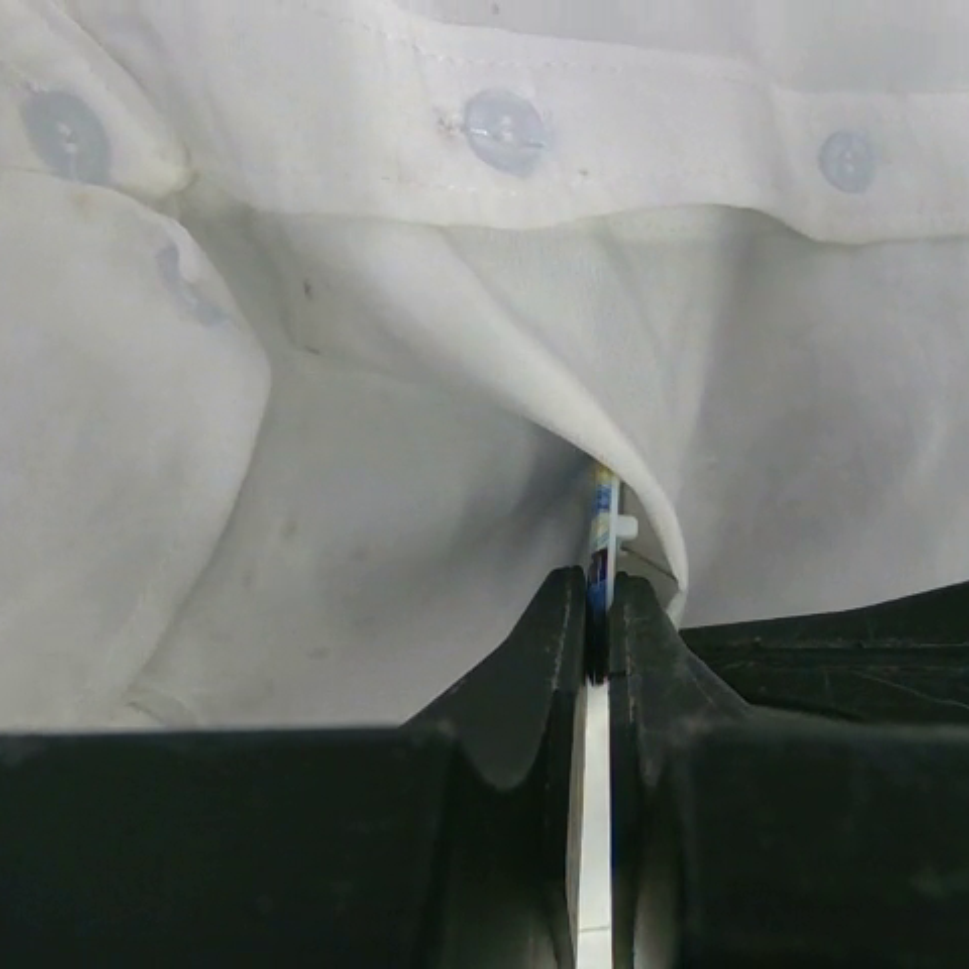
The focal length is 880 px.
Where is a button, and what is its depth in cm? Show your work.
Pixel: (503, 122)
Endpoints: (464, 108), (542, 152)
Span in the image = √((542 - 464)² + (152 - 108)²) = 90 px
Physical span ≈ 1.3 cm
Distance from the camera = focal length · physical span / span in the image = 880 · 1.3 / 90 = 12.7 cm
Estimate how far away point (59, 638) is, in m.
0.12
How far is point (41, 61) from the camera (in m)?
0.11
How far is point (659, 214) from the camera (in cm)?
15.2
